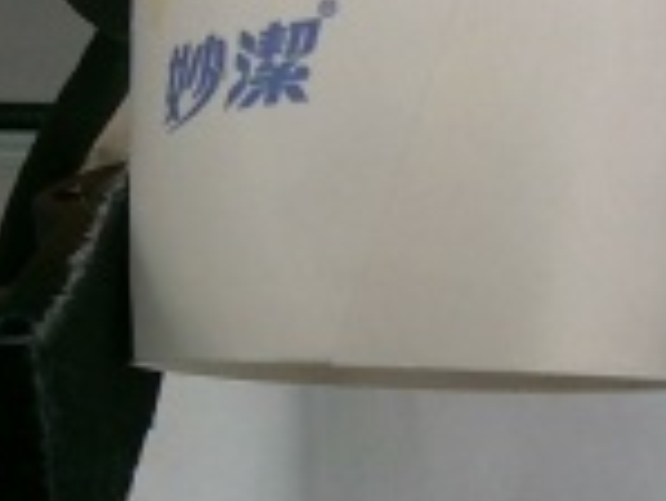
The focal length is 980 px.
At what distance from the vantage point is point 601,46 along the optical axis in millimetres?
75

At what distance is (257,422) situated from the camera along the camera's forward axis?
0.231 m

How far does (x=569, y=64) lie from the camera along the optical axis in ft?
0.245

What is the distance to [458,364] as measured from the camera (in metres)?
0.075

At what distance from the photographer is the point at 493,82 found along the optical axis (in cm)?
7.4

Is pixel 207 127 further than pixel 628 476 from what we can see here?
No

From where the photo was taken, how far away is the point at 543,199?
0.245ft

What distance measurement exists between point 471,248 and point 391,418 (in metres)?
0.164

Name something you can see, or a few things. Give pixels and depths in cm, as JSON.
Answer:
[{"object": "cup", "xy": [449, 87], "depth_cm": 7.4}]

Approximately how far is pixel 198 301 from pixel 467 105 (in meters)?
0.028

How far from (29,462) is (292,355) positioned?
0.075ft

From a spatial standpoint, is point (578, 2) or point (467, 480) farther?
point (467, 480)

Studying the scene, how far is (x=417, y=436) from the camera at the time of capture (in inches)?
9.02

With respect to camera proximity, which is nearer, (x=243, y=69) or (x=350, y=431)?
(x=243, y=69)

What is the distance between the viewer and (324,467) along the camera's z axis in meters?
0.222

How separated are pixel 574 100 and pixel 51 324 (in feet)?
0.146

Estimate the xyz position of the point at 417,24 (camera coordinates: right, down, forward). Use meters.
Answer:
(0.006, -0.017, 0.074)

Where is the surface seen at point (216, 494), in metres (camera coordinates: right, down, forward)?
(-0.026, 0.054, 0.215)
